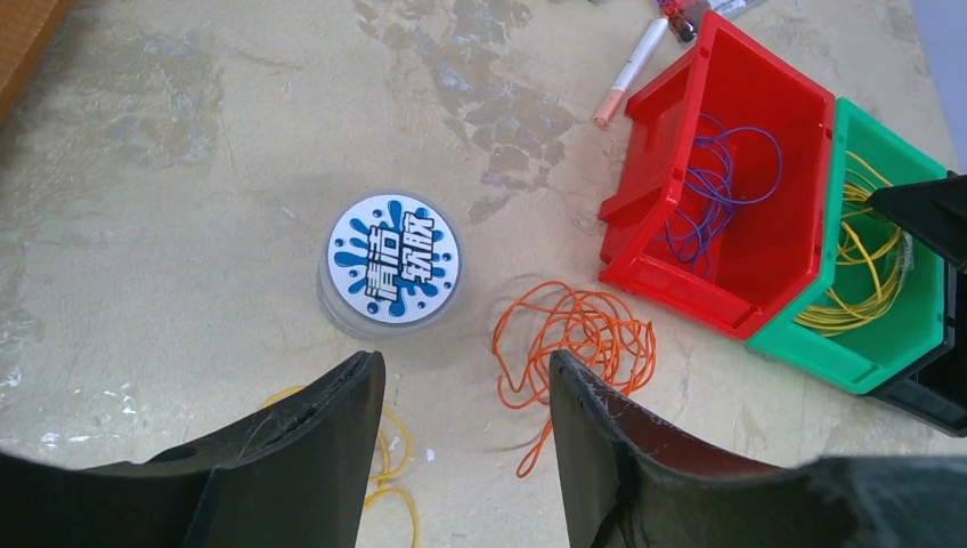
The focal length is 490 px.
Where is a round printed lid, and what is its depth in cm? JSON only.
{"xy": [391, 248], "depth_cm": 21.8}
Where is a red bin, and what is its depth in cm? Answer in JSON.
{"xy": [730, 82], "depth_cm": 34.3}
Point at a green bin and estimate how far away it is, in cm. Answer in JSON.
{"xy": [858, 359], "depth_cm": 34.9}
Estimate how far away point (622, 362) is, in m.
0.329
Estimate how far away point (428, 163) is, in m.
0.306
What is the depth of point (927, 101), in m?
0.530
